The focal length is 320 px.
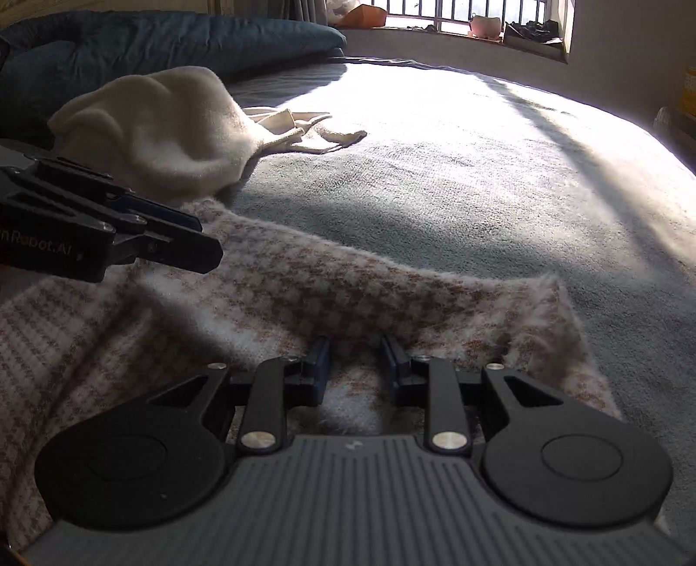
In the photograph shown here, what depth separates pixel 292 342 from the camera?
133 mm

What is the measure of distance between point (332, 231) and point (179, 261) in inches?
4.23

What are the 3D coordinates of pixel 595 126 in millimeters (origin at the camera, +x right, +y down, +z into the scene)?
(543, -338, 529)

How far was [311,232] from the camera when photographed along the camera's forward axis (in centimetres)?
22.4

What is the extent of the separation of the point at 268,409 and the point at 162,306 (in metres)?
0.110

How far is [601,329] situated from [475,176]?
18.9 centimetres

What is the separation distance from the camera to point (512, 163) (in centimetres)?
31.5

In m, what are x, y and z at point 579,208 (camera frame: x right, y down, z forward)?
(0.209, -0.064, 0.249)

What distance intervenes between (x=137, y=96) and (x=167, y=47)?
1.336ft

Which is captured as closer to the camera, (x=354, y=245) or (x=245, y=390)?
(x=245, y=390)

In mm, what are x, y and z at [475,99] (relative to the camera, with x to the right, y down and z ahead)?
(246, -361, 564)

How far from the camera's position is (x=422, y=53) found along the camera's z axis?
4.825 ft

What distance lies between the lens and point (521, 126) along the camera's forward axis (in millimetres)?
436

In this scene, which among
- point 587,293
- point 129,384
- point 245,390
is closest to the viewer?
point 245,390

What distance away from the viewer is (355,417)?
113 millimetres

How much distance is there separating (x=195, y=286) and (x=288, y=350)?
64 mm

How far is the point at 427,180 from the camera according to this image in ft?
0.915

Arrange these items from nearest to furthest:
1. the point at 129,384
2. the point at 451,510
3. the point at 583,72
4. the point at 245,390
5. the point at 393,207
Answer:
the point at 451,510, the point at 245,390, the point at 129,384, the point at 393,207, the point at 583,72

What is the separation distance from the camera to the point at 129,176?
0.924 ft

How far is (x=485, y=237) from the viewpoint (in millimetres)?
213

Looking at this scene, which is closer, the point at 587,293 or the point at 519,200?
the point at 587,293

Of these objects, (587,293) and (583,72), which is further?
(583,72)
